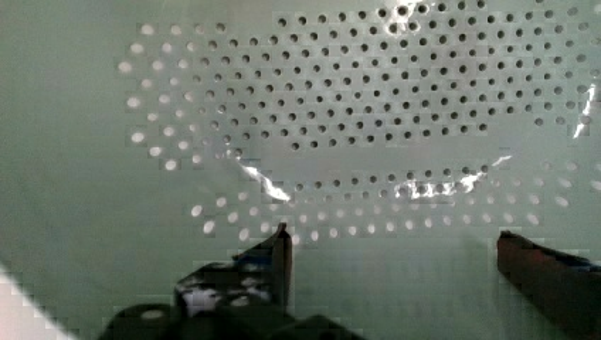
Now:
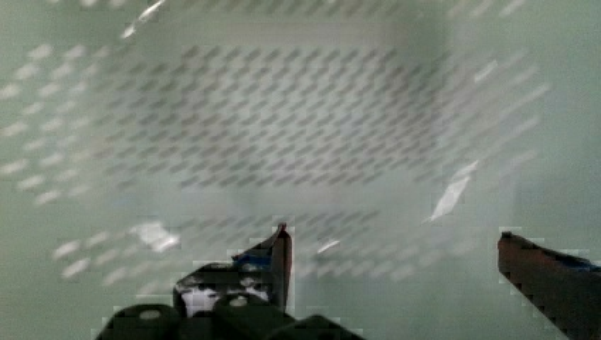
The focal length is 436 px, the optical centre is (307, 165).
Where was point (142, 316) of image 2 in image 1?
on the gripper
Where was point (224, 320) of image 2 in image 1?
on the gripper
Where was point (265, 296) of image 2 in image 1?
on the gripper
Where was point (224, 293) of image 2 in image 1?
on the gripper
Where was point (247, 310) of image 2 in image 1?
on the gripper
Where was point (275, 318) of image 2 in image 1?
on the gripper
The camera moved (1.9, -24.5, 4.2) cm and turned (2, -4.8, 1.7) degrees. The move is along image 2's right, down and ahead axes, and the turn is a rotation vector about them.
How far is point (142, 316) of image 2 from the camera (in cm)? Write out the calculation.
Match in image 1: it moves with the camera, so can't triangulate
Estimated depth ≈ 9.6 cm
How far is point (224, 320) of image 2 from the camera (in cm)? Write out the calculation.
Match in image 1: it moves with the camera, so can't triangulate
Estimated depth ≈ 9.8 cm
